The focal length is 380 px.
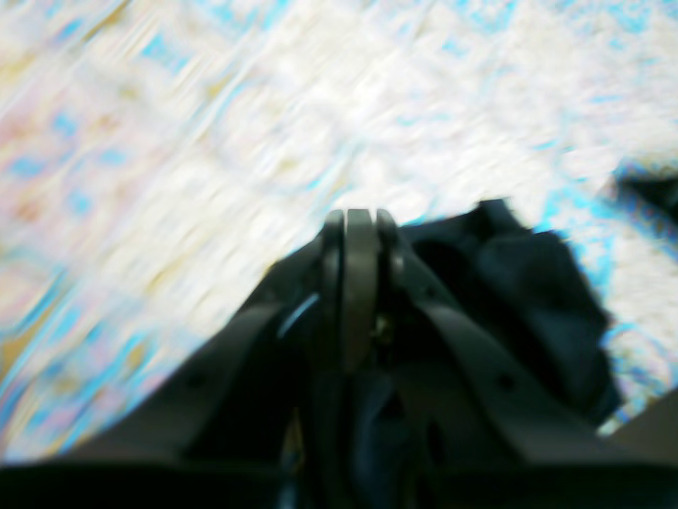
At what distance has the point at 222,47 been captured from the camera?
277 millimetres

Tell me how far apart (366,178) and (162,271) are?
0.15 metres

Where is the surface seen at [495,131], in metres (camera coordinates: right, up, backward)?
(0.140, 0.110, -0.336)

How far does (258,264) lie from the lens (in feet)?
0.80

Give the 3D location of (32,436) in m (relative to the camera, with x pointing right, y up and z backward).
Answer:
(-0.146, -0.087, -0.188)

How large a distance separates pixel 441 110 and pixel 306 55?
0.12 metres

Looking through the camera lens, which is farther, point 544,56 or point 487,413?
point 544,56

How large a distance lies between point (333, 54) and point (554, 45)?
0.852ft

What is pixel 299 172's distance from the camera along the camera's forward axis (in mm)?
269

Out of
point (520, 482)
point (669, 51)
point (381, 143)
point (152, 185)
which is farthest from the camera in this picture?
point (669, 51)

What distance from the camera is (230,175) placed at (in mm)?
253

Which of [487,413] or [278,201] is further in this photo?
[278,201]

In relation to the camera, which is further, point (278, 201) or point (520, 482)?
point (278, 201)

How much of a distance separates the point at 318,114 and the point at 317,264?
0.712ft

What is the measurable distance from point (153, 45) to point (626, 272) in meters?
0.43

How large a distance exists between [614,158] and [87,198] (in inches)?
18.03

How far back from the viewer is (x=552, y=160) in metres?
0.35

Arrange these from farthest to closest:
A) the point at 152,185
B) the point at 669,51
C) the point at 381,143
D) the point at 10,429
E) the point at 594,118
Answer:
the point at 669,51
the point at 594,118
the point at 381,143
the point at 152,185
the point at 10,429

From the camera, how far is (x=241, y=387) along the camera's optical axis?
0.216ft

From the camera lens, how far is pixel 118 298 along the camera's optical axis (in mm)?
215

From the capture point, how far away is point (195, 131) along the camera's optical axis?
25.4 centimetres

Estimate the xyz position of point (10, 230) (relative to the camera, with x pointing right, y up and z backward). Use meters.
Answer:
(-0.172, 0.012, -0.209)

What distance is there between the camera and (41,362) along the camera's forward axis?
0.20m
